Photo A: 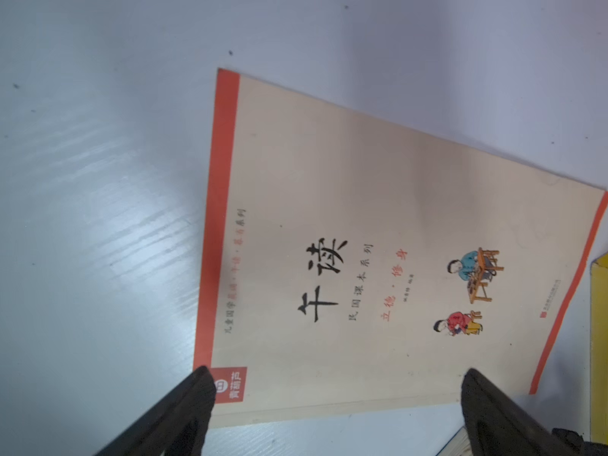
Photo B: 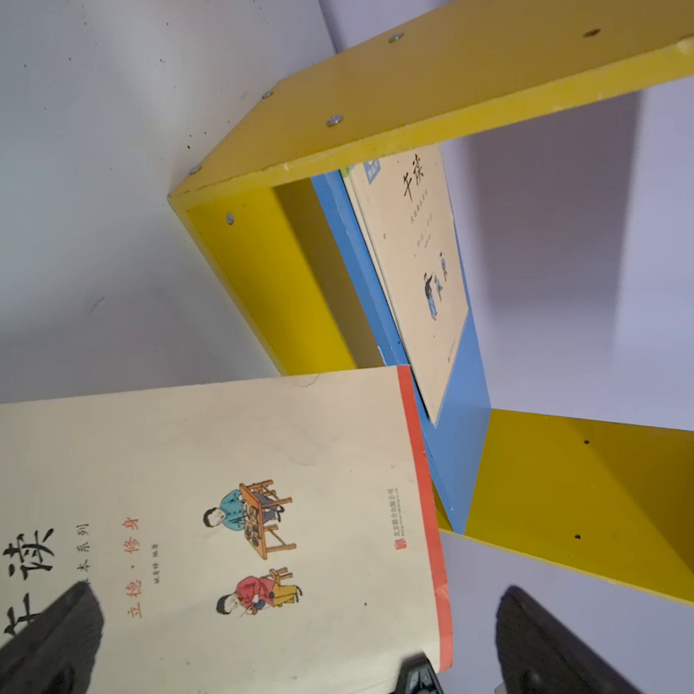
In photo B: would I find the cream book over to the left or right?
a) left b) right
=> a) left
